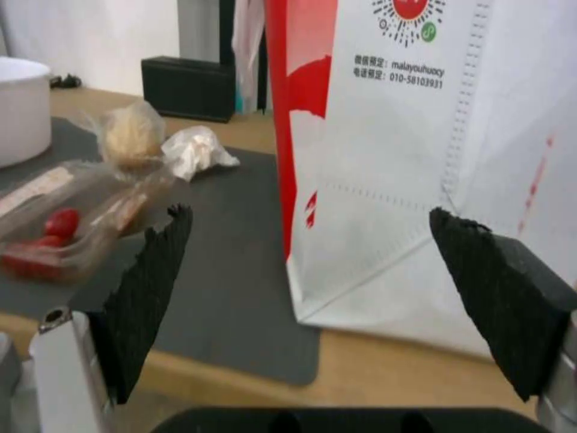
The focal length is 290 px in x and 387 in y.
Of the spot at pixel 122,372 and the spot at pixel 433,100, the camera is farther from the spot at pixel 433,100.
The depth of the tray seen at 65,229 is 28.1 cm.
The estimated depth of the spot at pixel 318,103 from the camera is 21.0 cm.
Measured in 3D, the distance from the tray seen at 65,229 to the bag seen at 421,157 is 32.0 cm.
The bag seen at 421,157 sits 20.0 cm from the camera.
